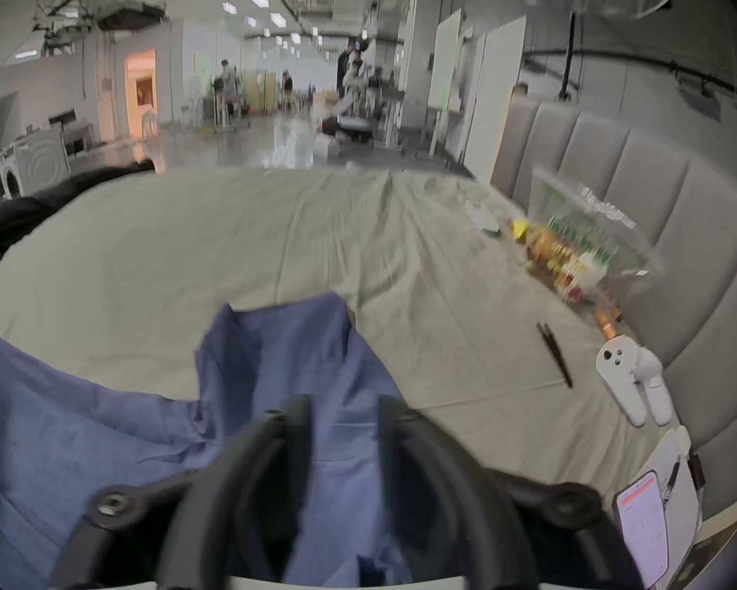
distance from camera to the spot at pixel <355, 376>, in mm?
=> 253 millimeters
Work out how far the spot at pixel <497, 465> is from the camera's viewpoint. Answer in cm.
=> 20.5 centimeters
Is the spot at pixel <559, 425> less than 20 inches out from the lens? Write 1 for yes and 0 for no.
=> 1
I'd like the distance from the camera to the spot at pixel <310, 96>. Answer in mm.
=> 5142 millimeters
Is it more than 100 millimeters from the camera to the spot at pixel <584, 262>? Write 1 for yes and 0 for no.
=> 1
